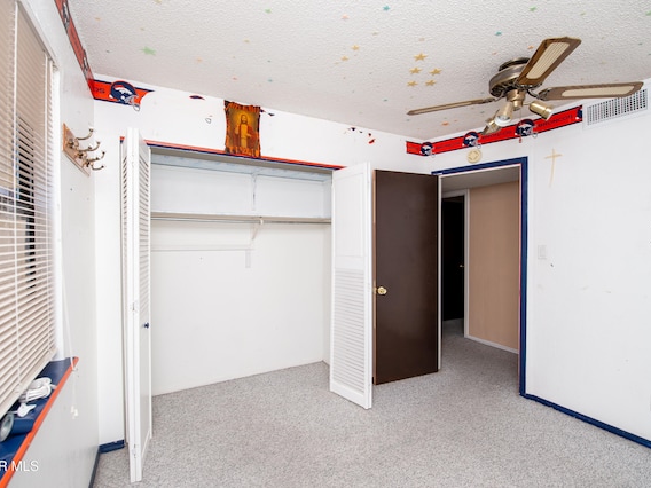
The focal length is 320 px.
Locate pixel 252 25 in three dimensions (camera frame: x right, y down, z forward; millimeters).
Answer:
(-390, -1168, 1691)

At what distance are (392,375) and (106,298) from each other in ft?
8.44

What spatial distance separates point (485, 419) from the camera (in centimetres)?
250

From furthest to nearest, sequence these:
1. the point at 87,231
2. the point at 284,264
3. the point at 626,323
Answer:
1. the point at 284,264
2. the point at 626,323
3. the point at 87,231

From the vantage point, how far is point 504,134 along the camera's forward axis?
304 centimetres

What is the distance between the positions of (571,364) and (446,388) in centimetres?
104

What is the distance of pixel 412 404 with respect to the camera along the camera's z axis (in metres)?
2.73

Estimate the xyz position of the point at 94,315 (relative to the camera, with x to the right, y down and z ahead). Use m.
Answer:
(-1.50, 0.47, 2.06)

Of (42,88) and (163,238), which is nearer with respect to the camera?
(42,88)

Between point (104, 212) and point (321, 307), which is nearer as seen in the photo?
point (104, 212)

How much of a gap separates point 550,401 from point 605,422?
38cm

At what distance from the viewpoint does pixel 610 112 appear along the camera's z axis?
93.1 inches

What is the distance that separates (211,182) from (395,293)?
2094mm

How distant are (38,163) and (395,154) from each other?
121 inches

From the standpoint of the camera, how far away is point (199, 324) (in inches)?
119

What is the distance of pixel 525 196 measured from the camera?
2912 mm

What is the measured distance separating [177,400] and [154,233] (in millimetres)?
1486

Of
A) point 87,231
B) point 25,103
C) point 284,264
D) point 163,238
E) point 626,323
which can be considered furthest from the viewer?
point 284,264

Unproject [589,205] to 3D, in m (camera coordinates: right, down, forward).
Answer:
(2.10, -0.30, 2.50)

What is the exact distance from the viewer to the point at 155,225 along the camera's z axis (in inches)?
112

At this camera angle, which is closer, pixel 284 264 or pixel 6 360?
pixel 6 360

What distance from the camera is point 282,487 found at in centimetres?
182

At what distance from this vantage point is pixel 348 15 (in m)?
1.60
